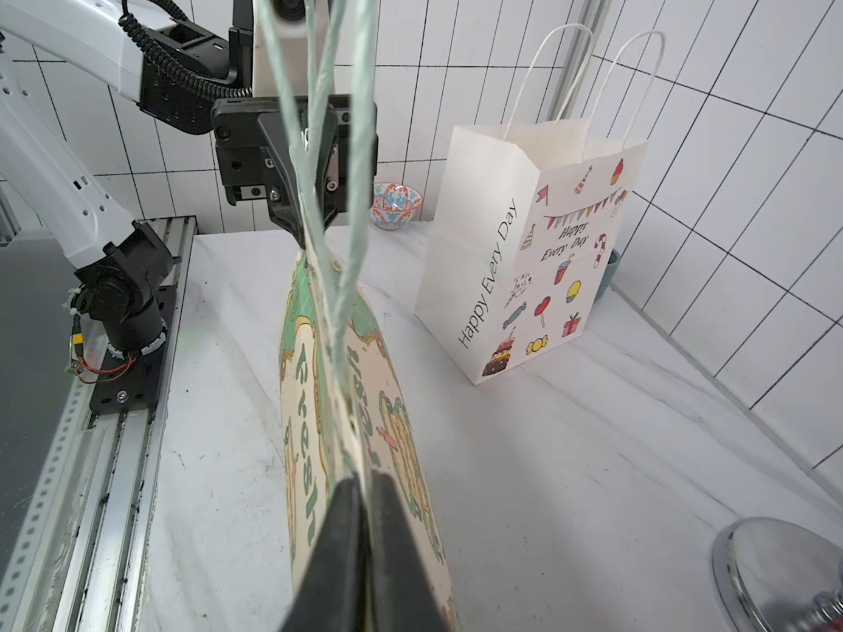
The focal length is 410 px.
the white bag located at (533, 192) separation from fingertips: 34.4 cm
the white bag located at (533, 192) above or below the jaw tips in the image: above
